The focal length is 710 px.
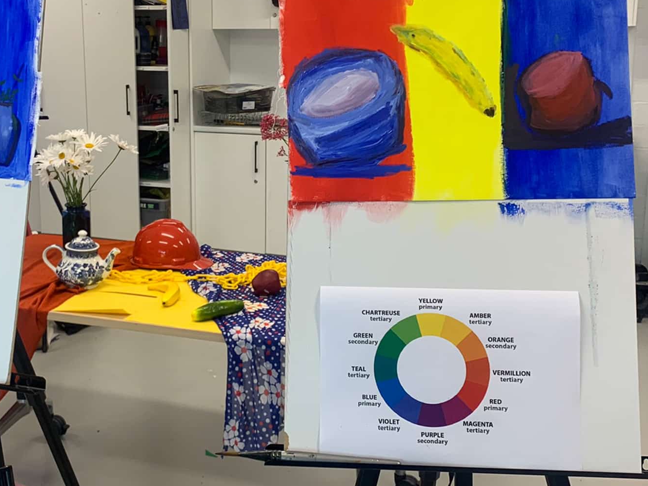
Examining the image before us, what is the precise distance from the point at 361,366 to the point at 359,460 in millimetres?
134

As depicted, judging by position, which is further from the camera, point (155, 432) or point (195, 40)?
point (195, 40)

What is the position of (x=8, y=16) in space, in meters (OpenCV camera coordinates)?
(-0.56, -0.40, 1.26)

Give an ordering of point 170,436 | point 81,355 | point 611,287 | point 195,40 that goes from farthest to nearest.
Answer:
1. point 195,40
2. point 81,355
3. point 170,436
4. point 611,287

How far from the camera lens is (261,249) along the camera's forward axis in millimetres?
4008

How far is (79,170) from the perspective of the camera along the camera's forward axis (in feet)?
6.70

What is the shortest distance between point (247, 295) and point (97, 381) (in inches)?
46.5

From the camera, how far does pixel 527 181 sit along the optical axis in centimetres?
103

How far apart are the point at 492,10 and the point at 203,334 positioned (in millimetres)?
965

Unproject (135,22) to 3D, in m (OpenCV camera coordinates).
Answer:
(-1.03, -1.21, 3.89)

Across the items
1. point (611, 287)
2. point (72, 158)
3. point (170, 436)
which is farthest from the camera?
point (170, 436)

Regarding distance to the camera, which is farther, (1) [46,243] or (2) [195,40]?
(2) [195,40]

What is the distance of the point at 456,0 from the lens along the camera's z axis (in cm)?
104

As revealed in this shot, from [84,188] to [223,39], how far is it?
1187 mm

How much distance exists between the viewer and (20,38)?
4.10 feet

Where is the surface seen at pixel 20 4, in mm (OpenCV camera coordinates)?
(-535, -421, 1256)

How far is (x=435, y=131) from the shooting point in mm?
1051

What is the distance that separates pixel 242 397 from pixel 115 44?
2.71 metres

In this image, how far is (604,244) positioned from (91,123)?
11.4ft

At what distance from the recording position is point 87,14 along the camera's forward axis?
12.5 ft

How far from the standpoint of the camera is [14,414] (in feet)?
7.39

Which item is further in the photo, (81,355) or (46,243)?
(81,355)

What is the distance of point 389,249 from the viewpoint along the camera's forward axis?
105cm
